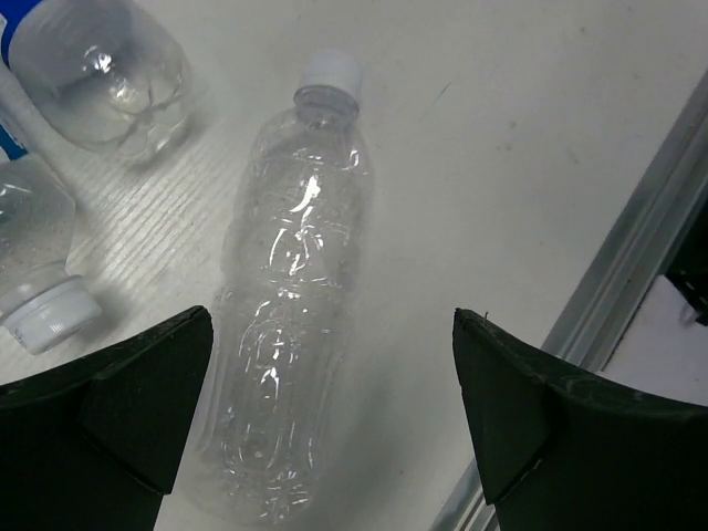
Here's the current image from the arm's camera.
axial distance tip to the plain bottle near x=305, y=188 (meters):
0.102
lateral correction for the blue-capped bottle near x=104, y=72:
left
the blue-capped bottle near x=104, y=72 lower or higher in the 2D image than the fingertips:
higher
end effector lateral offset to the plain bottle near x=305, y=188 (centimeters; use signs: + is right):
-1.7
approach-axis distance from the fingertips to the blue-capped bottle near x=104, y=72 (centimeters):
8.6
